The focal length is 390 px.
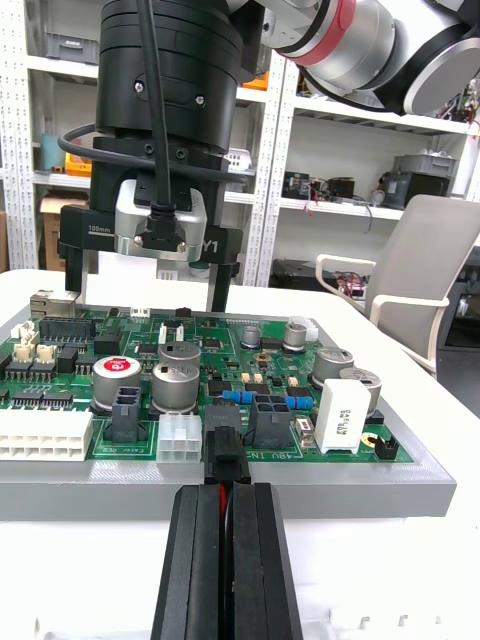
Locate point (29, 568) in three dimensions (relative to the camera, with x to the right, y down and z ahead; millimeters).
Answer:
(-74, 89, 138)

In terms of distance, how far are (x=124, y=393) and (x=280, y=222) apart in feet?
8.456

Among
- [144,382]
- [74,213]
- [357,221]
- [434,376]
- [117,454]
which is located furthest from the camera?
[357,221]

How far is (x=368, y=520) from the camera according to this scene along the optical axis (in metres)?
0.152

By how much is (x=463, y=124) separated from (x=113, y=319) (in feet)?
8.031

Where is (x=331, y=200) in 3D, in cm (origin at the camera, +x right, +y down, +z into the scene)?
(59.7, -74.5, 246.8)

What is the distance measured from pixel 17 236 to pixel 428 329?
201.5cm

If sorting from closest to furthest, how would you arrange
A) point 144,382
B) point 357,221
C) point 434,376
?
point 144,382
point 434,376
point 357,221

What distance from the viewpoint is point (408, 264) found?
4.084 feet

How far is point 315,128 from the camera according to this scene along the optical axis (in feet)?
8.346

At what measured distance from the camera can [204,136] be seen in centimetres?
23.1

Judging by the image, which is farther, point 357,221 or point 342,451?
point 357,221

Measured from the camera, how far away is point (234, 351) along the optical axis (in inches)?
9.13

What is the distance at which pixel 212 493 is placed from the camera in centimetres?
10.0

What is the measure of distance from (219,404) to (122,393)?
1.67 inches

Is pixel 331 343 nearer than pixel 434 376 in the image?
Yes

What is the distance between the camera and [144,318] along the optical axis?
256 mm

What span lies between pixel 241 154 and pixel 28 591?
7.195ft

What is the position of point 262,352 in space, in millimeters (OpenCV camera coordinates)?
(15, 20, 236)

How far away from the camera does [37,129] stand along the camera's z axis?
207.9 cm

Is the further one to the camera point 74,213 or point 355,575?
point 74,213

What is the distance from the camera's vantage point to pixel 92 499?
12.9cm

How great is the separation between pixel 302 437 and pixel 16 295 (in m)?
0.650
